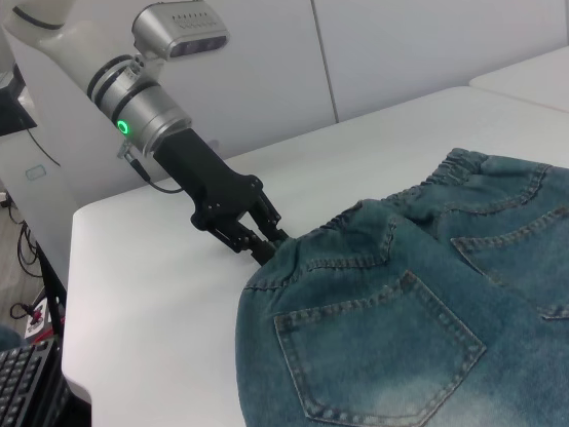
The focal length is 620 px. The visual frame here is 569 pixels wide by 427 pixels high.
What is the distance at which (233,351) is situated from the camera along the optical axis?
0.49 metres

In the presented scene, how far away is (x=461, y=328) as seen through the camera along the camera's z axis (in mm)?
438

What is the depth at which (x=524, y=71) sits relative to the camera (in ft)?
3.05

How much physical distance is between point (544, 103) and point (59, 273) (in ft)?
5.05

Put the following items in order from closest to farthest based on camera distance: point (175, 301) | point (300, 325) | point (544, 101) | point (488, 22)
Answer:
point (300, 325) < point (175, 301) < point (544, 101) < point (488, 22)

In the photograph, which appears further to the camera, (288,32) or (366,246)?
(288,32)

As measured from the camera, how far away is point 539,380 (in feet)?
1.24

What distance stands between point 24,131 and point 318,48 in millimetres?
1131

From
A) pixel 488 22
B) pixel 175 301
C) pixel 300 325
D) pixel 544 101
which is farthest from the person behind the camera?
pixel 488 22

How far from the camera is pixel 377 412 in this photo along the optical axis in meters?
0.40

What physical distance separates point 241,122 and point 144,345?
1.465 ft

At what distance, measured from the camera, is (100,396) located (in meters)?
0.48

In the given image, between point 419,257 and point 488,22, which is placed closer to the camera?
point 419,257

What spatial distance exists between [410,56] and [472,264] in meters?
0.50

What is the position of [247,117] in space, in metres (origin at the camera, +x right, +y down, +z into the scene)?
(-0.054, -0.139, 0.895)

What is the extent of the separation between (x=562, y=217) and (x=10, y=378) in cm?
49.3

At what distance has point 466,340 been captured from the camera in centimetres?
42.9

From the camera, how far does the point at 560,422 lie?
1.149 feet

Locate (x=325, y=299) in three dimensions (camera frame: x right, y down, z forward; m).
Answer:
(0.034, 0.071, 0.515)

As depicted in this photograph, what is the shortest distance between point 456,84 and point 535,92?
0.15m

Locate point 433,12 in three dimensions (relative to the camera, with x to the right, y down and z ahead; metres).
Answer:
(0.216, -0.291, 0.903)

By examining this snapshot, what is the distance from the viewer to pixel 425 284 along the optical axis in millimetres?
490
